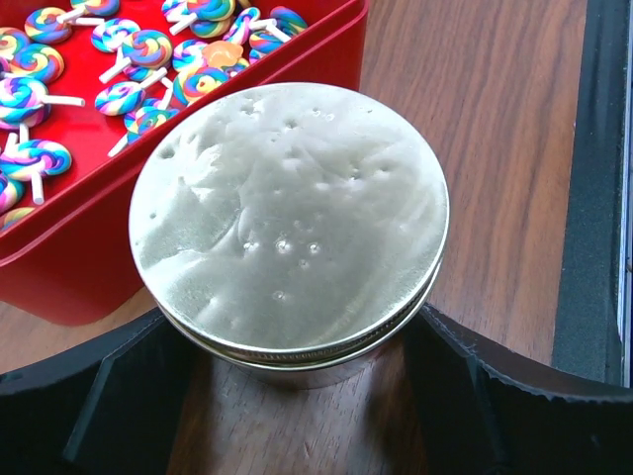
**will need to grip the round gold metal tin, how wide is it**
0.078 m

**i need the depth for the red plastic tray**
0.118 m

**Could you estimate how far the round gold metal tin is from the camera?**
0.092 m

